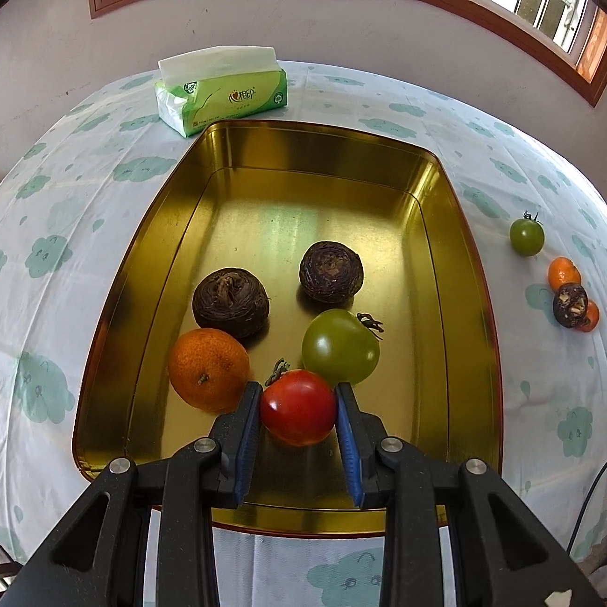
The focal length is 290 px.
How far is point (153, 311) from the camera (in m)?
0.15
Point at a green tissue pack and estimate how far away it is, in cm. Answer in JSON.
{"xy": [221, 94], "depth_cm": 22.0}
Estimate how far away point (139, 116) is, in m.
0.27
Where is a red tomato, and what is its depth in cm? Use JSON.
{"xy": [298, 407], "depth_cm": 10.2}
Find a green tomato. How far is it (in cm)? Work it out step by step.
Pixel: (341, 348)
Endpoints: (302, 343), (379, 353)
Apparent span = √((379 - 302)² + (353 - 343)²) = 78 px
Real span ≈ 3.6 cm
Depth = focal length · real span / apparent span = 290 · 3.6 / 78 = 13.4 cm
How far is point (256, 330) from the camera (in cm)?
14.6
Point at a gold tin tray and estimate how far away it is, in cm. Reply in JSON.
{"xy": [455, 279], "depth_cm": 15.5}
